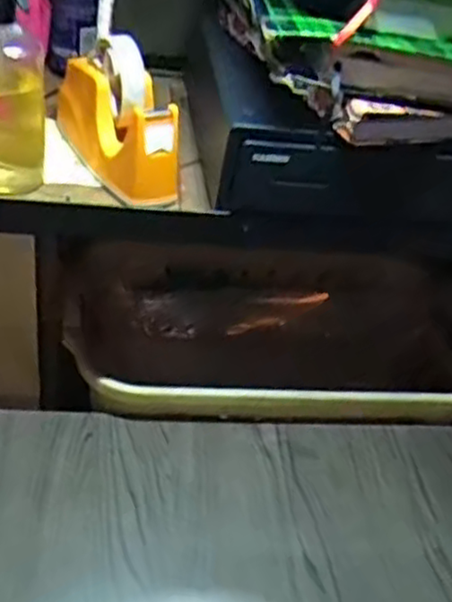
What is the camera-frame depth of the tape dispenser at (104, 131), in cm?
69.6
